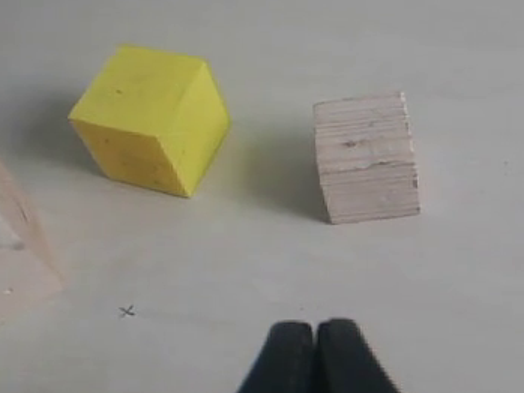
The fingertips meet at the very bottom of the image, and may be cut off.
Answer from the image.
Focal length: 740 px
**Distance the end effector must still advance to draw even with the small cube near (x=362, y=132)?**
26.7 cm

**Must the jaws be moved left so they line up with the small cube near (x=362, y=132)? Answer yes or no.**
no

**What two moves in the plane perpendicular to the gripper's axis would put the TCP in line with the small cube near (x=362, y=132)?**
3.1 cm right, 4.3 cm down

